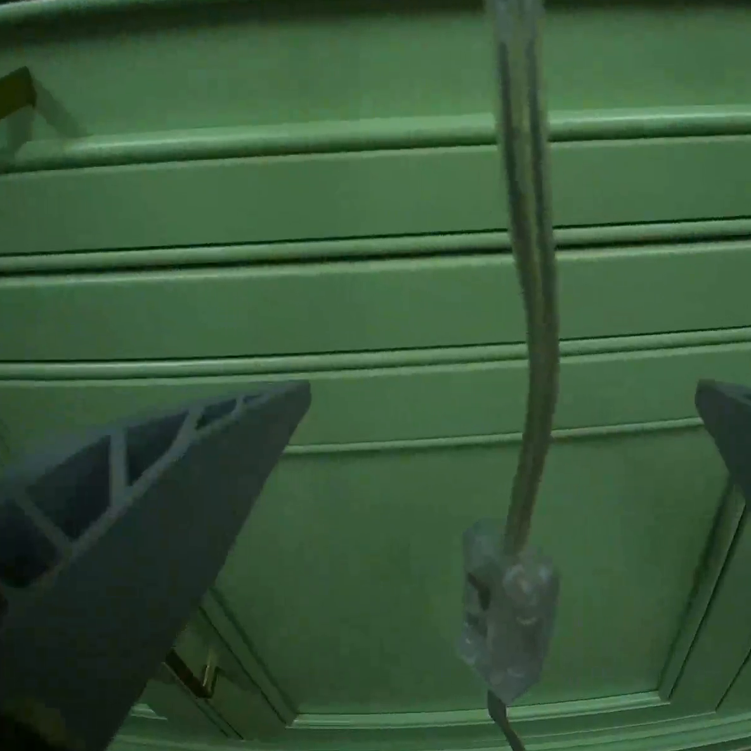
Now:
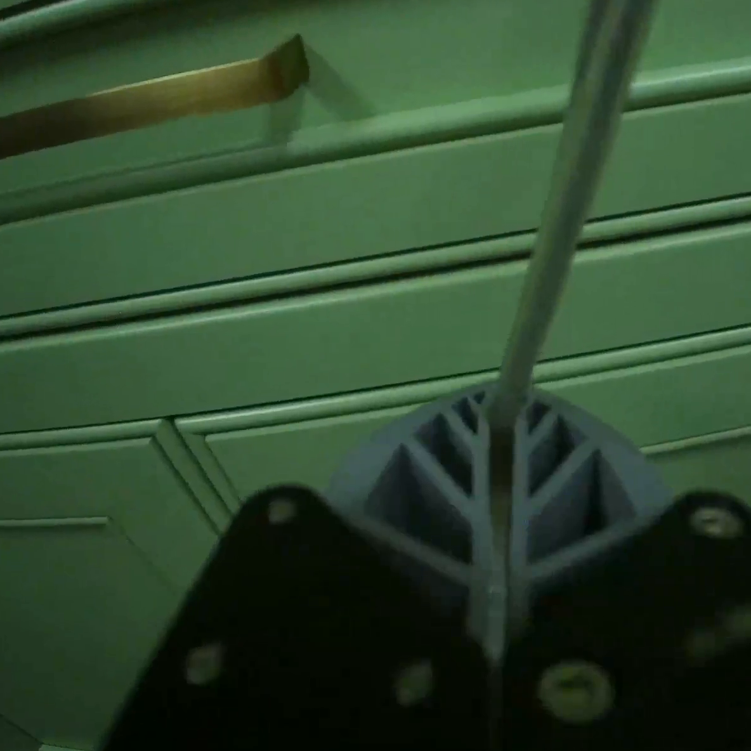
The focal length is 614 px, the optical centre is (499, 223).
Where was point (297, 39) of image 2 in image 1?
[24, 72]
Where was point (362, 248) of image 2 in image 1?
[91, 242]
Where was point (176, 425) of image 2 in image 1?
out of view
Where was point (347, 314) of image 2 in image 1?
[85, 296]
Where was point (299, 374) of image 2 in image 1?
[52, 342]
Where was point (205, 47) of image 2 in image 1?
out of view
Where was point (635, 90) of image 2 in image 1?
[312, 136]
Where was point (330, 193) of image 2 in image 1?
[61, 194]
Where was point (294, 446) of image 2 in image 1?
[56, 403]
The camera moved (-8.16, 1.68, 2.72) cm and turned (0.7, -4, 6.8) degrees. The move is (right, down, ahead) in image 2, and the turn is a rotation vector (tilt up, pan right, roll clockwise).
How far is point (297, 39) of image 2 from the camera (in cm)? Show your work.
In image 1: (24, 72)
Lens distortion: too large to triangulate
Estimated depth ≈ 14.8 cm
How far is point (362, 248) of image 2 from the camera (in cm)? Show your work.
In image 1: (91, 242)
Lens distortion: too large to triangulate
Estimated depth ≈ 17.5 cm
